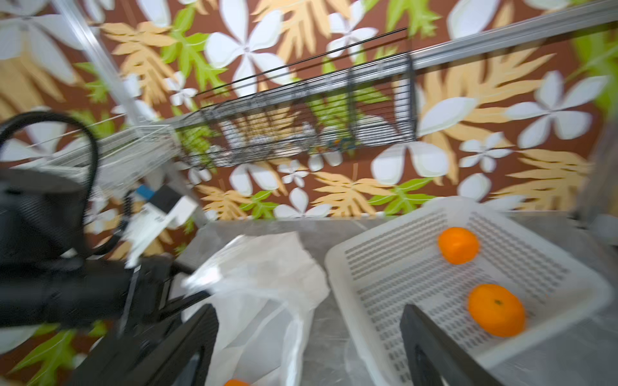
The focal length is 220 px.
(1) Which side of the orange located at (496, 310) is its near side to the gripper, left or right, as the camera sees it?
a) right
b) left
Solution: b) left
(2) Which way must the camera pan, right or left, for the orange located at (496, 310) to arrive at the middle of the frame?
a) left
b) right
Solution: b) right
